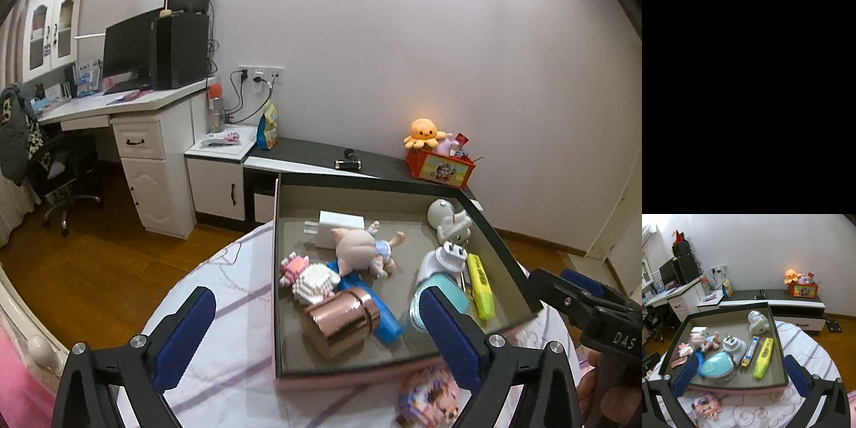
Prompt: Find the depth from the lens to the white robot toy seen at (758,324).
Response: Around 25.3 centimeters.

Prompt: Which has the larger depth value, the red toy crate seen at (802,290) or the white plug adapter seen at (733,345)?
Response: The red toy crate.

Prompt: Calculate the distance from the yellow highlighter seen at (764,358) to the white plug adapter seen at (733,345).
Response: Around 7.0 centimeters.

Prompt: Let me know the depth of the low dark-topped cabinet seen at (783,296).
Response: Around 106.4 centimeters.

